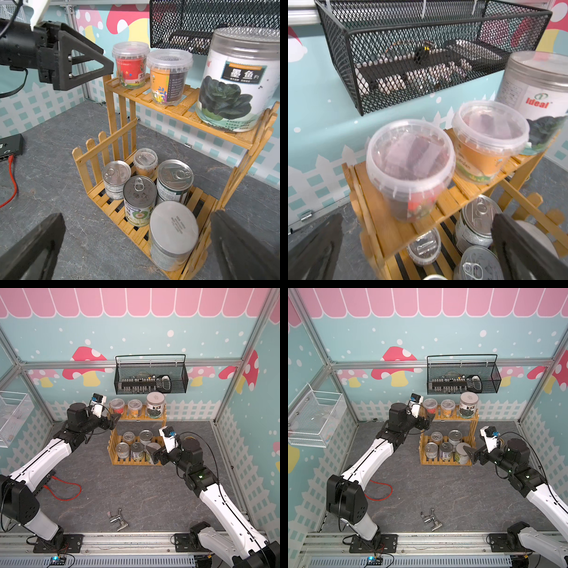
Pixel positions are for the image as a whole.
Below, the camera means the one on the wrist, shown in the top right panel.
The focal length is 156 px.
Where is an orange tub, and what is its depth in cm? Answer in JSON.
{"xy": [487, 140], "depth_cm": 13.1}
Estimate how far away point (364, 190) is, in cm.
16.3
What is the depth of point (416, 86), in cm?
21.8
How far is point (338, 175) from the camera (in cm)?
42.9
